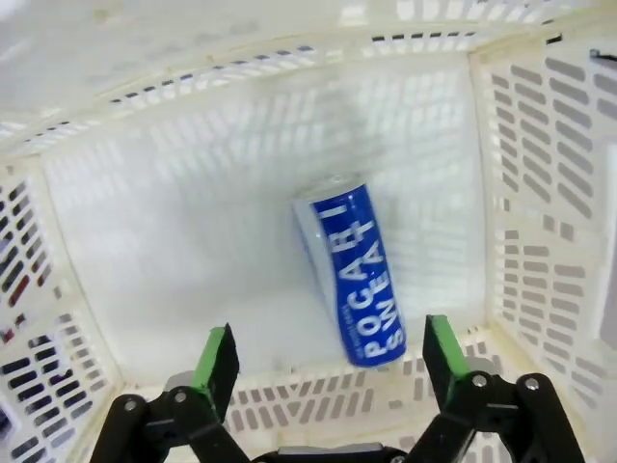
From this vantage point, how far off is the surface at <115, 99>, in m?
Roughly 0.163 m.
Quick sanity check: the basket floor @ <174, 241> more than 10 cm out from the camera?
yes
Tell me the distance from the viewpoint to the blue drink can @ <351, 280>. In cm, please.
About 20.9 cm.
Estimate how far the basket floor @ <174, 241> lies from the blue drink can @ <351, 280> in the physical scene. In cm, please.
Approximately 14.0 cm.
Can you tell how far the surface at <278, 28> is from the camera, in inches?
About 4.8 in from the camera.
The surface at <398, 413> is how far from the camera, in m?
0.219 m from the camera.
